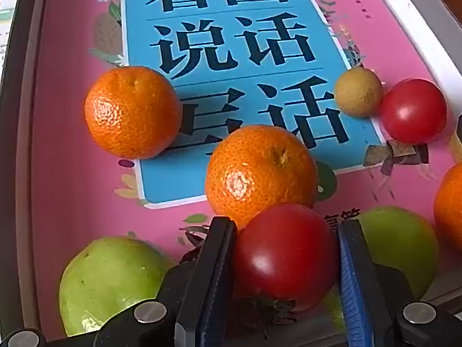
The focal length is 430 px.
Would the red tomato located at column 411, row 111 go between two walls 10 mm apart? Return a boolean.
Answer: False
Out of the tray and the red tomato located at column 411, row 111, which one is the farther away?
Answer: The farther one is the red tomato.
